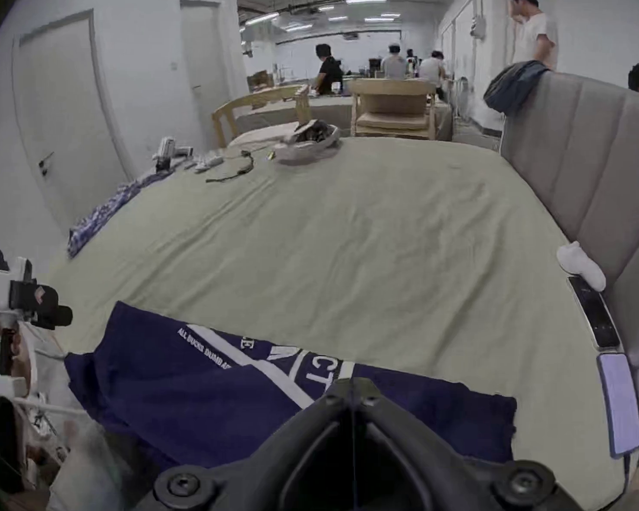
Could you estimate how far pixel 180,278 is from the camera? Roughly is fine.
0.4 m
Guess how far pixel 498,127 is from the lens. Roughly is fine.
2.6 m
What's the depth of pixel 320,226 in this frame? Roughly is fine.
0.5 m
